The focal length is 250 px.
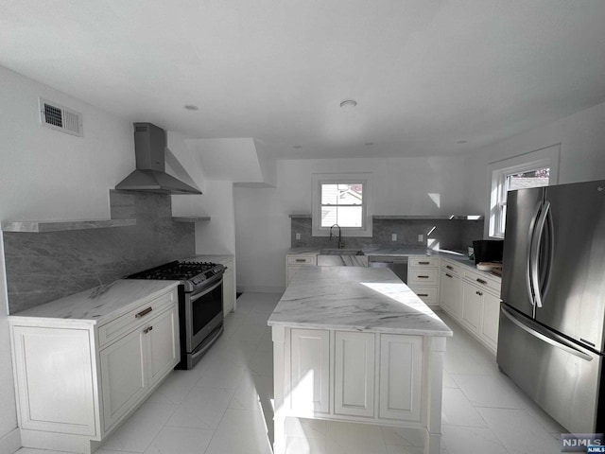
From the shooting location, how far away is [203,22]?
1.19 m

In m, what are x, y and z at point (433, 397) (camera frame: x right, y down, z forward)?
(0.76, 1.00, 1.43)

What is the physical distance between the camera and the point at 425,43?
134 cm

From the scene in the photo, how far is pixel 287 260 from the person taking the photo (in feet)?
13.6

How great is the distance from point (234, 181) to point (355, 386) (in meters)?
3.11

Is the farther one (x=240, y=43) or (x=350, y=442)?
(x=350, y=442)

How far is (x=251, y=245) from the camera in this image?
4.76m

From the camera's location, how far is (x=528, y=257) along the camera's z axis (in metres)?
1.97

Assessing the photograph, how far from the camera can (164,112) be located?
90.9 inches

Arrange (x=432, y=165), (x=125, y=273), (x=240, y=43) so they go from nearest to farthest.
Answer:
1. (x=240, y=43)
2. (x=125, y=273)
3. (x=432, y=165)

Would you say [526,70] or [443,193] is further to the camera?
[443,193]

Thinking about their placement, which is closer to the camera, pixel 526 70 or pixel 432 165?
pixel 526 70

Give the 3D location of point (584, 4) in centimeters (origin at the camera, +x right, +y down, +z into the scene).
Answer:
(126, -99, 109)

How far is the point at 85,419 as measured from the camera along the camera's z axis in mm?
1577

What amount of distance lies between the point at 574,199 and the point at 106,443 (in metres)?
3.60

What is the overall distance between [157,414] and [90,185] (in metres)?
1.98

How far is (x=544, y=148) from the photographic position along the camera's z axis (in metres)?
2.64

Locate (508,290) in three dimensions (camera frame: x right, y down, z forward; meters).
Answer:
(1.90, 0.59, 2.27)

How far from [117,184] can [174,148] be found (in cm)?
82

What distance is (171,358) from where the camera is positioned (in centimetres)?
230

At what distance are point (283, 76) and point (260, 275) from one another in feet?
12.3

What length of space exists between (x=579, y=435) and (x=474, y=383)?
2.26 ft

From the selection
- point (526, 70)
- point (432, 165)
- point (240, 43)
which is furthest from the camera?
point (432, 165)
